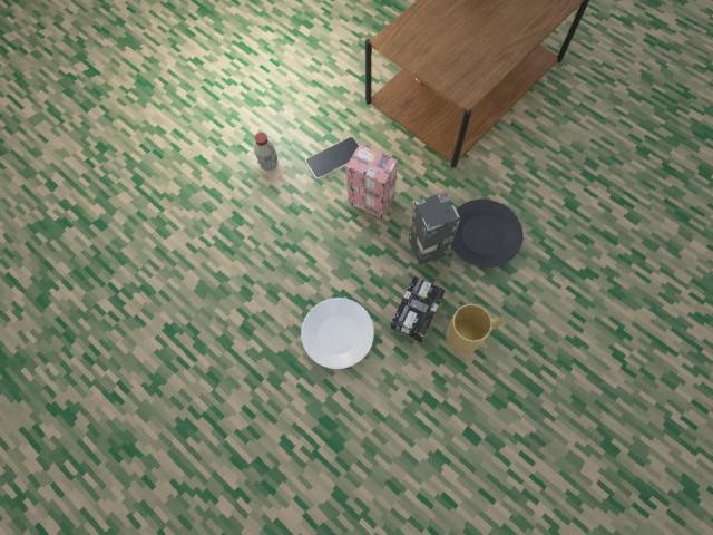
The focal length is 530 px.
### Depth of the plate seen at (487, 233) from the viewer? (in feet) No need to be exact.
4

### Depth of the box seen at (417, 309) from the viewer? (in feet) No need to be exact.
4

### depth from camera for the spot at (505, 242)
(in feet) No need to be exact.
4

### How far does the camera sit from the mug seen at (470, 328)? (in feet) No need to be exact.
4

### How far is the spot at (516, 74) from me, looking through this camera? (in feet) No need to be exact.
5

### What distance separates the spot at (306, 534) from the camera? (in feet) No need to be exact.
3

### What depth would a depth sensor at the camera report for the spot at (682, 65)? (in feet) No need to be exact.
5

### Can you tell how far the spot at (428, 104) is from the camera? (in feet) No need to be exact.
5

